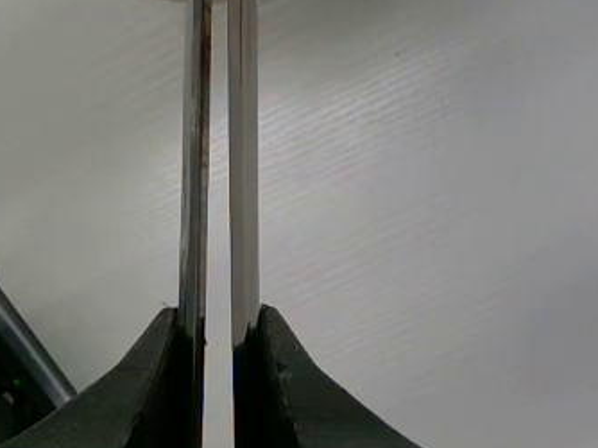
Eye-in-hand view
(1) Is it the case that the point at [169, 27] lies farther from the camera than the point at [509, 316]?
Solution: no
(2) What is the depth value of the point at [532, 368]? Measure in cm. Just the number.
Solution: 32.7
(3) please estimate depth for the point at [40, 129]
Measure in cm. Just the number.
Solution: 28.7
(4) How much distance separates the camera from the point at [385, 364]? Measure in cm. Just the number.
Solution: 32.9
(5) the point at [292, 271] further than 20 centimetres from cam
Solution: yes
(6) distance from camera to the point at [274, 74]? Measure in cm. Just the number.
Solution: 27.6
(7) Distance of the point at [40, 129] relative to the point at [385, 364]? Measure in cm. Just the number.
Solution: 18.7
